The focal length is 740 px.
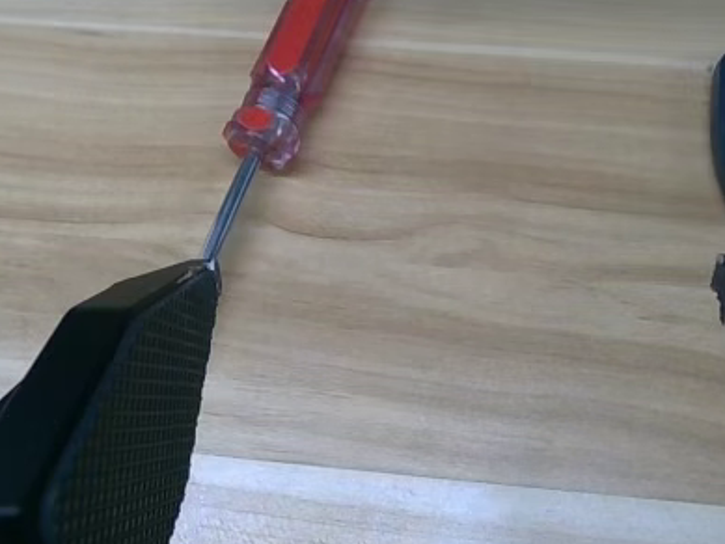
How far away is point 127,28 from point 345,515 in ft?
0.59

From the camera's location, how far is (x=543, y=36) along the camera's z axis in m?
0.24

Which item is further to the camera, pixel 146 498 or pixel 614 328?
pixel 614 328

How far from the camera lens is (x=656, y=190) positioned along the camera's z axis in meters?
0.22

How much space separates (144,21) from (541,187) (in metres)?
0.15

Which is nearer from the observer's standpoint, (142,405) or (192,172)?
(142,405)

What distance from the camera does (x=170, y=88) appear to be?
0.809 ft

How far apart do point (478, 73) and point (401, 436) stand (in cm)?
12.2

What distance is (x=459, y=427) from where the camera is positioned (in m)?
0.19

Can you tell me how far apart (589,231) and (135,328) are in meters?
0.16

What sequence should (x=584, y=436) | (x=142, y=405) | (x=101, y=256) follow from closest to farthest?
(x=142, y=405) < (x=584, y=436) < (x=101, y=256)

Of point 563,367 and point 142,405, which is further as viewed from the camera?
point 563,367

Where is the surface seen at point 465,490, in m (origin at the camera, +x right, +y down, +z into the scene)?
(0.026, 0.054, 0.185)

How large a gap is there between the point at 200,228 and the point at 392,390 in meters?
0.08

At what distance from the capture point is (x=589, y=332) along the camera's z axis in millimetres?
199

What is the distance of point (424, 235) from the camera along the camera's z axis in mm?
216

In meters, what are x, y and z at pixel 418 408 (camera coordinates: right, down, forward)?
(0.015, 0.036, 0.195)

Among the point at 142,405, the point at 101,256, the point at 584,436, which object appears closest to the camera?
the point at 142,405

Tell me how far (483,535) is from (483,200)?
9.4cm

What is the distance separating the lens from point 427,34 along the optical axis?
0.25 m

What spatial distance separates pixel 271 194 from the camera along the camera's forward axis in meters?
0.23

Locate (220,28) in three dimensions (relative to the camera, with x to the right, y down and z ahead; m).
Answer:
(-0.050, -0.086, 0.256)

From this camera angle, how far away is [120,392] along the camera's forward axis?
0.238 feet
